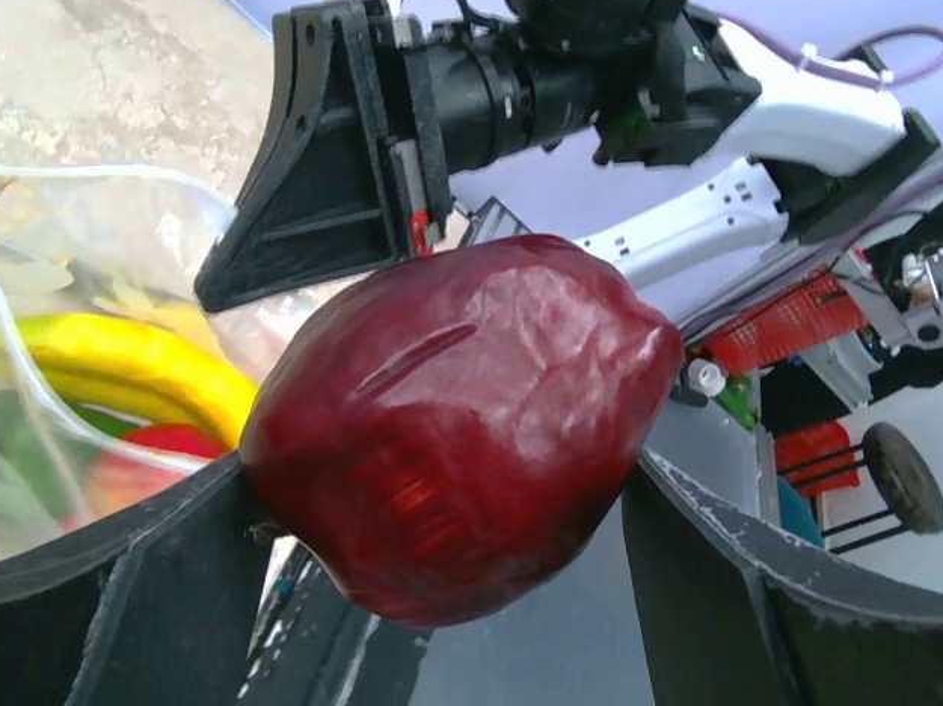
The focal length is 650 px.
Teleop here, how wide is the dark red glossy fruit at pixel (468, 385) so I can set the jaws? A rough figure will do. 76 mm
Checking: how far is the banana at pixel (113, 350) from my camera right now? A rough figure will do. 333 mm
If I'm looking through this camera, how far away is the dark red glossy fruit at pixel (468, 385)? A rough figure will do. 107 mm
